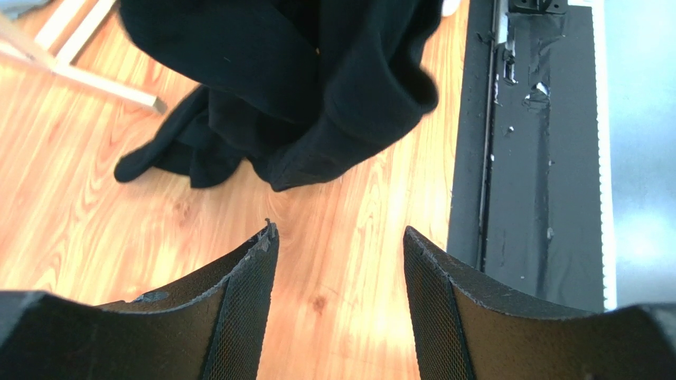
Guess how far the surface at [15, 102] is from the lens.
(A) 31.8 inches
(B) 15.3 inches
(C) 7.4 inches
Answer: (B)
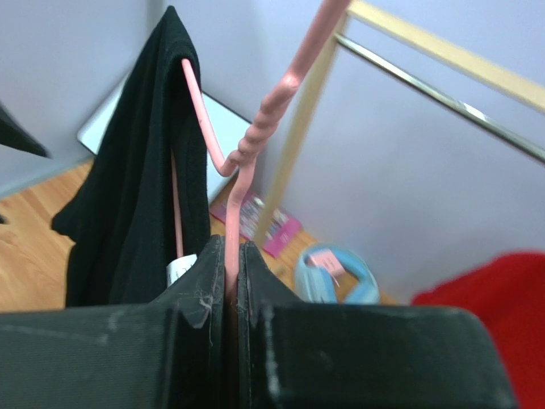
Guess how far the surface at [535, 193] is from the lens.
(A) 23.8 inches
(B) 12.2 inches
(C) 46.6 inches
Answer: (A)
